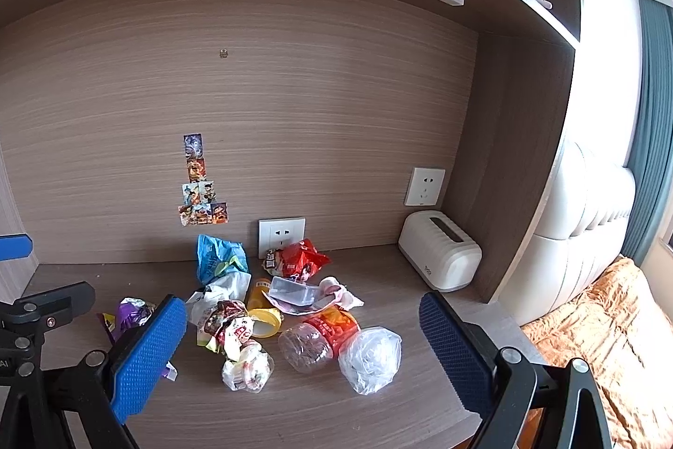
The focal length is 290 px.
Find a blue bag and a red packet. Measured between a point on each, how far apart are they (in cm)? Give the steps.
Blue bag: pixel (219, 259), depth: about 43.4 cm
Red packet: pixel (299, 262), depth: about 47.4 cm
Offset in the image plane: about 12.4 cm
Depth offset = 47.4 - 43.4 = 4.0 cm
Total distance = sqrt(offset in the image plane^2 + depth offset^2) = sqrt(12.4^2 + 4.0^2) = 13.0 cm
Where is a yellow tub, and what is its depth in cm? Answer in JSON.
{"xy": [264, 314], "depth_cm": 37.2}
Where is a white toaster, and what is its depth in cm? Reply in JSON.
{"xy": [439, 250], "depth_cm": 47.4}
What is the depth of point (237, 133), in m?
0.423
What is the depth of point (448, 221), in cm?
54.7
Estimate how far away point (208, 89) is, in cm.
37.7
